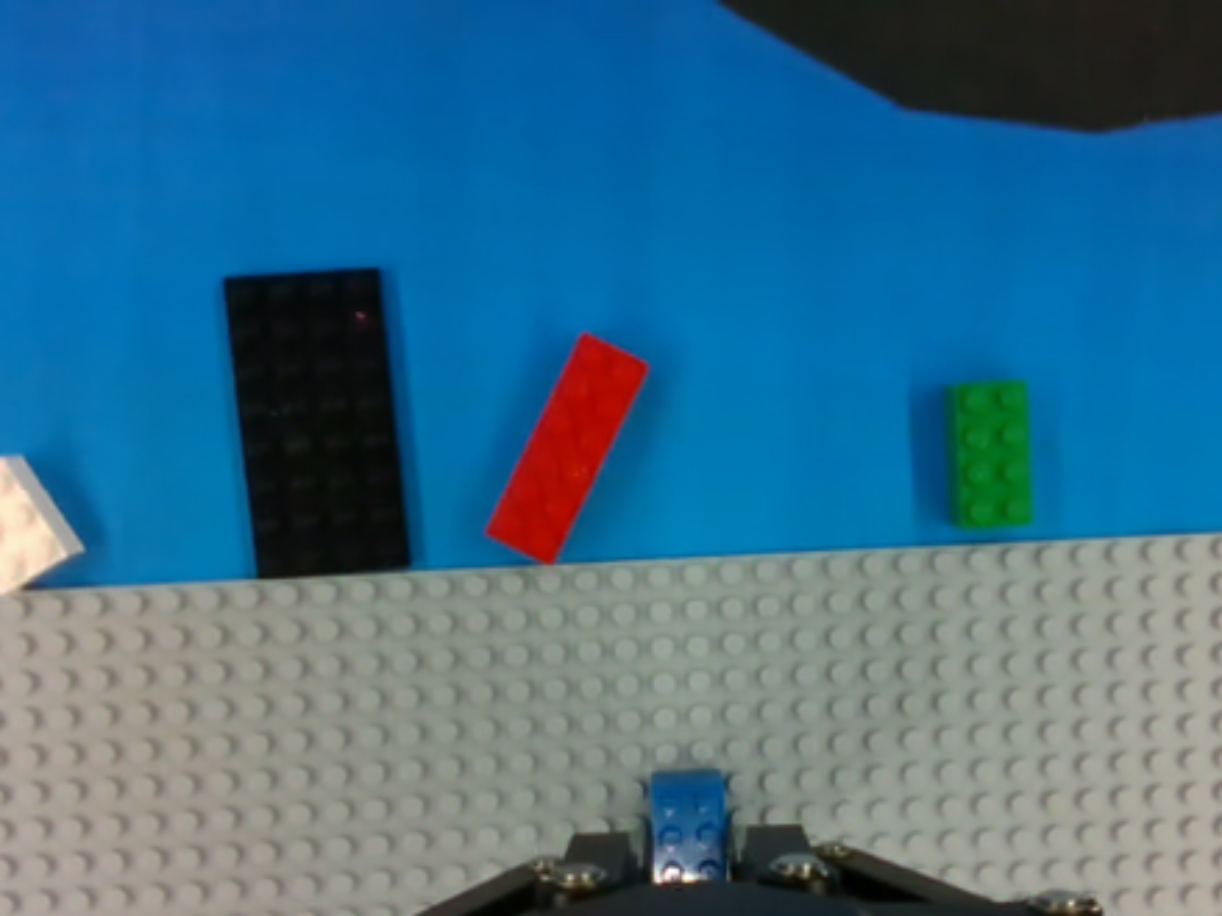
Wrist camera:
Query: Which side of the white block at <1, 510>, left or right in the image, would need padding to protect it from a sideways knock against the red block at <599, 377>?
(A) right
(B) left
Result: A
Query: To reach the grey studded baseplate from the image centre, should the gripper move away from or towards the image's left edge?
(A) away from
(B) towards
Result: B
Query: In a top-to-bottom list of what's in the photo, would the red block at <599, 377> be placed ahead of the grey studded baseplate?
(A) no
(B) yes
Result: B
Query: Copying the photo's arrangement of the white block at <1, 510> and the red block at <599, 377> onto a shelf, which side would the white block at <1, 510> occupy, left or right?
(A) right
(B) left
Result: B
Query: If the grey studded baseplate were packed so it is in the same image column as the blue Lego block at <686, 792>, would that mean pushing it left?
(A) yes
(B) no
Result: B
Query: A horizontal line sweeps up the photo from the bottom edge. Which of the white block at <1, 510> or the blue Lego block at <686, 792> does it touch first?
(A) the white block
(B) the blue Lego block
Result: B
